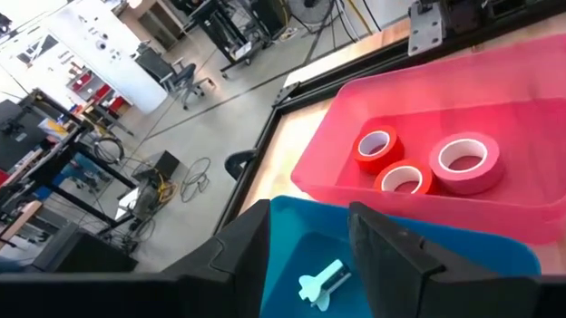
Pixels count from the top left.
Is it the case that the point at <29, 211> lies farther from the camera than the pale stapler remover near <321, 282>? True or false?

True.

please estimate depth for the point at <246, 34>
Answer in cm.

459.3 cm.

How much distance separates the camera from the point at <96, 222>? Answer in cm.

315.3 cm.

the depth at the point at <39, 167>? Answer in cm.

256.8 cm.

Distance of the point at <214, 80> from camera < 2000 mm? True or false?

False.

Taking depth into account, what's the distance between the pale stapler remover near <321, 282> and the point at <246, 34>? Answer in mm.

4811 mm.

